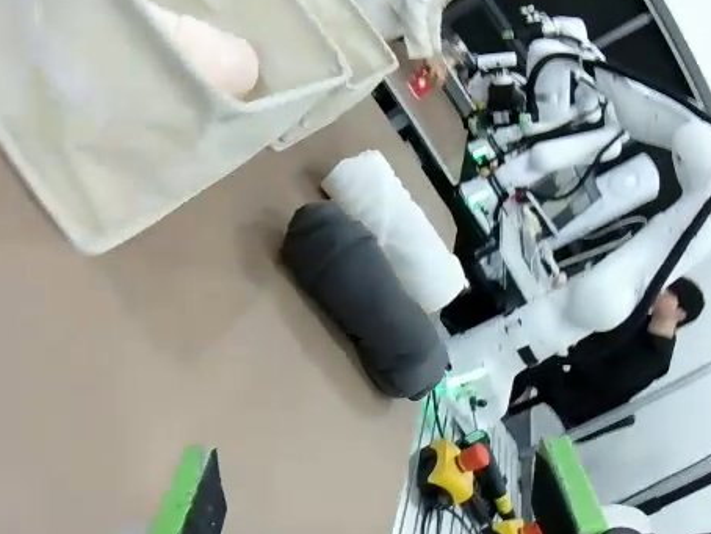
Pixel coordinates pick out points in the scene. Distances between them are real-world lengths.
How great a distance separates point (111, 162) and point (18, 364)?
0.392 feet

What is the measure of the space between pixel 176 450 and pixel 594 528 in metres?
0.26

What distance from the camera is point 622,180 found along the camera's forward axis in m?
3.69

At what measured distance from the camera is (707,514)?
7.112ft

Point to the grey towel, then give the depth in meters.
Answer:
(364, 298), 0.496 meters

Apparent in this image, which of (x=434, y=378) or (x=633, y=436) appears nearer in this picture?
(x=434, y=378)

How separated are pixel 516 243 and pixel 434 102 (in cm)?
71.0

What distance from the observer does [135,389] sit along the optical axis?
0.30m

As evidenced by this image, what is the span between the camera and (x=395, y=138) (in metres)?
1.07

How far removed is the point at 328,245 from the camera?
484 millimetres

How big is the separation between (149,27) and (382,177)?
16.62 inches

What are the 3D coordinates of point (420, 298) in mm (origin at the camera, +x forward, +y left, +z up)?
(678, -78, -37)

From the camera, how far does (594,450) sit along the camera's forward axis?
300.4 centimetres

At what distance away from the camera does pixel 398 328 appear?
504mm

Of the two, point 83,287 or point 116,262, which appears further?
point 116,262

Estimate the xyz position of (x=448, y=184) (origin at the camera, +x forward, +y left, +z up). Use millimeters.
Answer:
(1977, -328, 295)

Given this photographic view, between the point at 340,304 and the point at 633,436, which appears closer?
the point at 340,304

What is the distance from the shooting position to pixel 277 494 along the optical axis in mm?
354
